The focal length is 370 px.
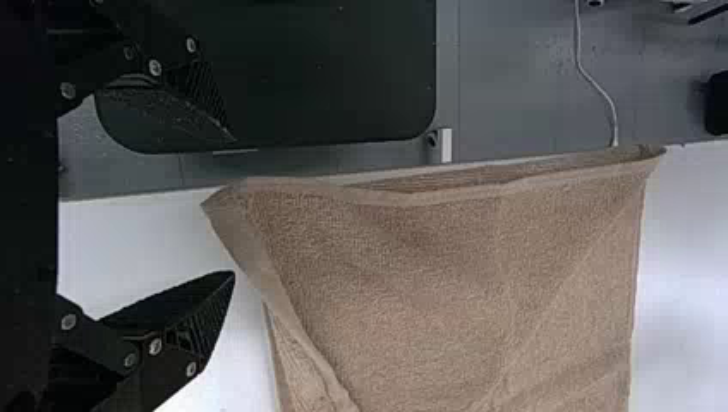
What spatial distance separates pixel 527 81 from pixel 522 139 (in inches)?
7.82

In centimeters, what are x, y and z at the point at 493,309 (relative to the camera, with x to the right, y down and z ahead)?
(10.0, 8.5, 29.9)

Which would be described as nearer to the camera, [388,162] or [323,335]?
[323,335]

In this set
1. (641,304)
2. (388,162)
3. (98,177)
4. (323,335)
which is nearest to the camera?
(323,335)

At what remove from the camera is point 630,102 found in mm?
1459

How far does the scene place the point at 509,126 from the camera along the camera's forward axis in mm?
1289

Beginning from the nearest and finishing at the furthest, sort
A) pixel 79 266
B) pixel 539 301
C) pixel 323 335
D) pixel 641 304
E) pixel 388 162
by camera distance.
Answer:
1. pixel 79 266
2. pixel 323 335
3. pixel 539 301
4. pixel 641 304
5. pixel 388 162

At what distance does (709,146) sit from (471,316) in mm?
325

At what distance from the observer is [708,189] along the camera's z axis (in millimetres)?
394

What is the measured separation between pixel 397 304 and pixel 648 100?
1716mm

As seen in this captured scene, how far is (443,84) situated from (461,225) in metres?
0.995

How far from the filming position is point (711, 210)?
40.5 centimetres

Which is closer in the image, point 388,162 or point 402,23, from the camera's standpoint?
point 402,23

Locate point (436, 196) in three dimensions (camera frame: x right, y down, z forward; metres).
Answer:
(0.047, -0.005, 0.259)

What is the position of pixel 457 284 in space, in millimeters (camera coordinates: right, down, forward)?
(67, 61, 285)

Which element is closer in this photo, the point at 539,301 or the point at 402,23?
the point at 539,301

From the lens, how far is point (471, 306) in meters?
0.291

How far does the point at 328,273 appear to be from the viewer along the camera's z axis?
0.249 metres

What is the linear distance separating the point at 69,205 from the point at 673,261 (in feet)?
1.747

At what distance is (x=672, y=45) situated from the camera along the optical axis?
1458mm

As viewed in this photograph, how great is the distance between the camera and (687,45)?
1.484 meters

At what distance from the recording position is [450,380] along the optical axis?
29.5cm

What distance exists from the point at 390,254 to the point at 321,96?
1.656 feet
